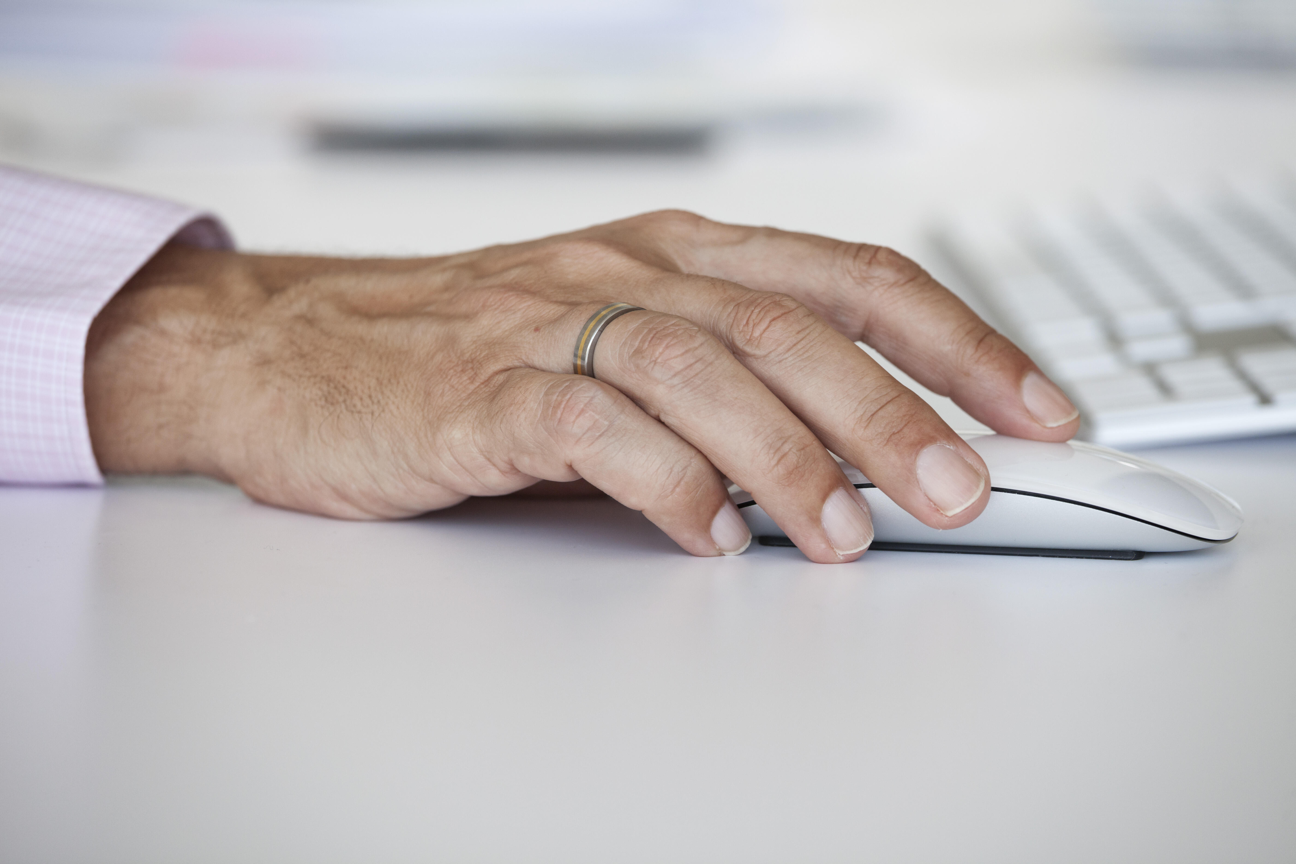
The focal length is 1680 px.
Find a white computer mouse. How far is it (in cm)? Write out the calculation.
Position in the image: (1052, 508)
Endpoints: (742, 512), (1235, 504)
Span in pixels = √((1235 − 742)² + (512 − 504)²) = 493 px
Actual span ≈ 10.0 cm
Depth = focal length × actual span / span in pixels = 1680 × 10.0 / 493 = 34.1 cm
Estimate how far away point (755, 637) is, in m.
0.310
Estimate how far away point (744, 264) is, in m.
0.406
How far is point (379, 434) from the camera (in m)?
0.370
